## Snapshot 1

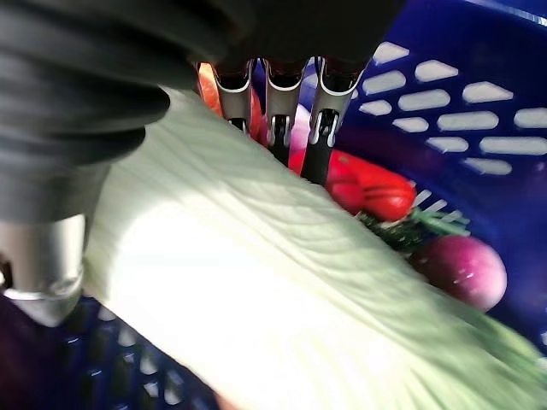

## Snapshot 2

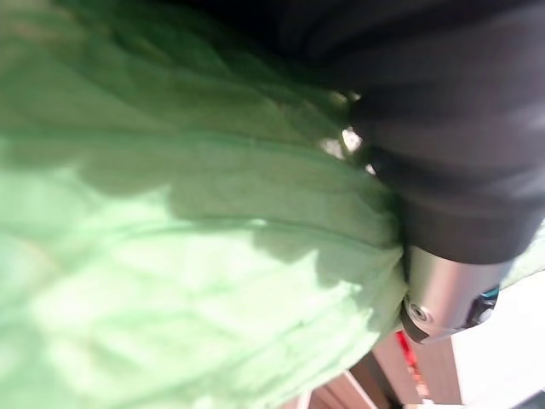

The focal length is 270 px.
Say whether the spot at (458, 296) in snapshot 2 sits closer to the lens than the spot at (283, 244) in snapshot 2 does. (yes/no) no
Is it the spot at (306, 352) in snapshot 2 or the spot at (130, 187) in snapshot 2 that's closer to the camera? spot at (130, 187) in snapshot 2
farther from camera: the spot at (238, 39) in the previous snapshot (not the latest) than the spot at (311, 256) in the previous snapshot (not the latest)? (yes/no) no
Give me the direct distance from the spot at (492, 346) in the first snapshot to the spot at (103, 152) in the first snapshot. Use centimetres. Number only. 15.9
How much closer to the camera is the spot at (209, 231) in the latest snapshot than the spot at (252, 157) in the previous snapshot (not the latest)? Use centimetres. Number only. 4.6
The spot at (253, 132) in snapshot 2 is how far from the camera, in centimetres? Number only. 6.7
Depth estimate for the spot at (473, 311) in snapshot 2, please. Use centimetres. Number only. 10.3
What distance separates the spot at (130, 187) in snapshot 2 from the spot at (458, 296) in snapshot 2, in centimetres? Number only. 11.4
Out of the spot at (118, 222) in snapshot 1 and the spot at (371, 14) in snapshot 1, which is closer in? spot at (371, 14) in snapshot 1
